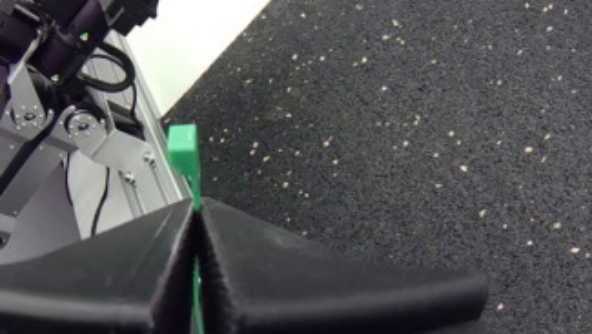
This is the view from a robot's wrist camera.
true distance the spot at pixel (317, 198) to the spot at pixel (377, 194): 6 centimetres
the spot at pixel (53, 143) z distance from camera: 43 centimetres
the spot at pixel (534, 161) to the spot at pixel (525, 26) dist: 12 centimetres
the spot at pixel (525, 26) camera range: 32 centimetres
range to the spot at pixel (195, 24): 57 centimetres
